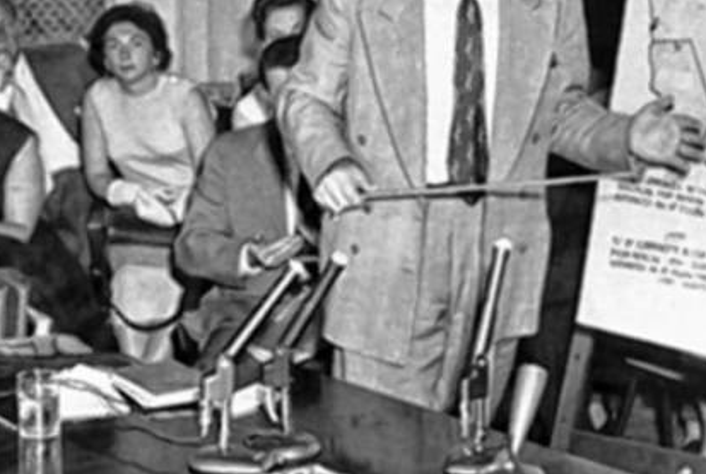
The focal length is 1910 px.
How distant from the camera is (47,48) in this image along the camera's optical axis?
7.94 m

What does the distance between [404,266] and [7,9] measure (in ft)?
11.2

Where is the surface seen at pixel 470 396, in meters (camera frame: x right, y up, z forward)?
(0.19, -0.26, 3.14)

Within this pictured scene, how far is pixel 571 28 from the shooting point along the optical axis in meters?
4.40

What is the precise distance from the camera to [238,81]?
809 cm

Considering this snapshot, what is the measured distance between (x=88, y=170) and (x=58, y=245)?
0.51 m

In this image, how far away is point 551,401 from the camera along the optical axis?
17.5 feet

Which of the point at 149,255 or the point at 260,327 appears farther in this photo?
the point at 149,255

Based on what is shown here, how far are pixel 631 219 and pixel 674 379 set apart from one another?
41.7 inches

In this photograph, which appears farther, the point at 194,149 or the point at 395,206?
the point at 194,149

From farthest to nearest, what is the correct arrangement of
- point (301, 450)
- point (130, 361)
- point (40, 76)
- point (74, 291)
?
point (40, 76), point (74, 291), point (130, 361), point (301, 450)

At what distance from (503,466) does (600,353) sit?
119 inches

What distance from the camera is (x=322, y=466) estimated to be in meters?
3.07

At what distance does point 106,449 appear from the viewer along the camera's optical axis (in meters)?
3.16

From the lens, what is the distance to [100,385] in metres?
3.47

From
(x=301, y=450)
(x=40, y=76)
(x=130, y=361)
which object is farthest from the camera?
(x=40, y=76)

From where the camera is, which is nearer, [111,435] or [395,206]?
[111,435]

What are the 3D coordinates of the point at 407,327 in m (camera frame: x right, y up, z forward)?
(0.12, -0.20, 4.32)

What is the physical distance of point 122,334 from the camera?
611cm

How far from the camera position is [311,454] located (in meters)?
3.10

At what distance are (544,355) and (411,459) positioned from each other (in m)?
2.26

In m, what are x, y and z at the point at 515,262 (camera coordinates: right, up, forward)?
(0.37, -0.06, 4.42)

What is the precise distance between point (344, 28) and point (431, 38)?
0.66ft
